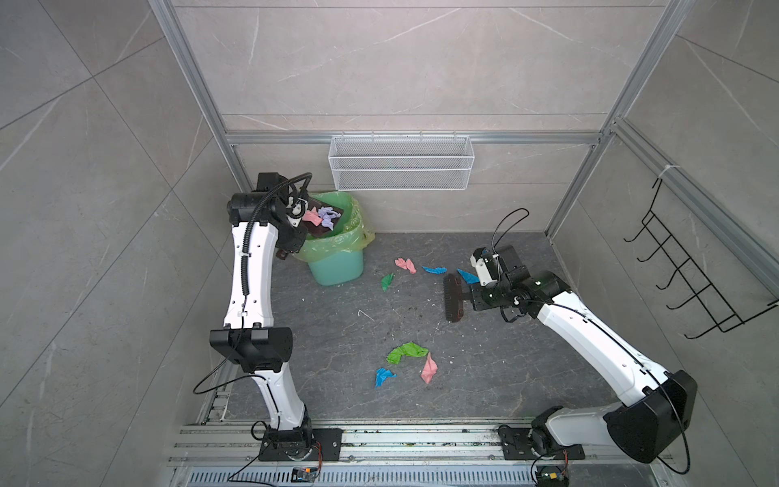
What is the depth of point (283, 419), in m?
0.62
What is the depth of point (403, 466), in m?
0.72
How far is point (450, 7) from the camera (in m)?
0.70
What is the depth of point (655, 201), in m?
0.77
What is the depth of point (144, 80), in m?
0.67
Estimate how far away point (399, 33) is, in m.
0.73
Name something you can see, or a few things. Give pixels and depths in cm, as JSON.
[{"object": "aluminium mounting rail", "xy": [374, 454], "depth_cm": 74.3}, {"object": "blue paper scrap", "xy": [437, 270], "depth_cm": 110.1}, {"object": "blue paper scrap front", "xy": [382, 374], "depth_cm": 85.2}, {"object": "black wire hook rack", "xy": [726, 320], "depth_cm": 58.4}, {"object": "white wire mesh basket", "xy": [353, 168], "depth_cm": 95.5}]
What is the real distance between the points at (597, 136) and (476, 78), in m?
0.45
